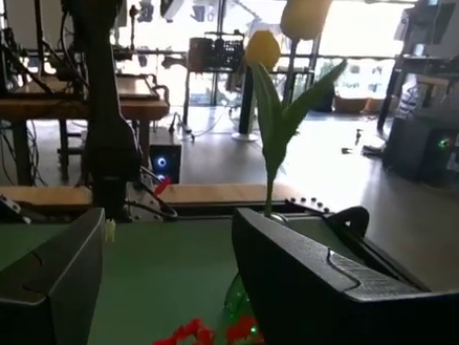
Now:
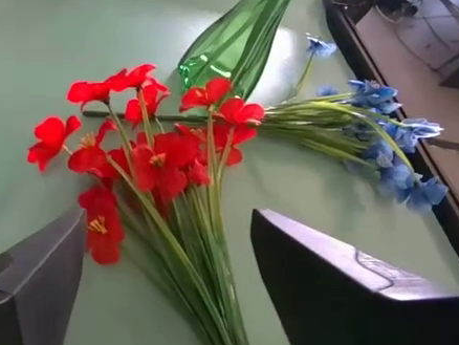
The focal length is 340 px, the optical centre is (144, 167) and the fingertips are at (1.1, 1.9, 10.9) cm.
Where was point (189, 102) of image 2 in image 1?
[232, 336]
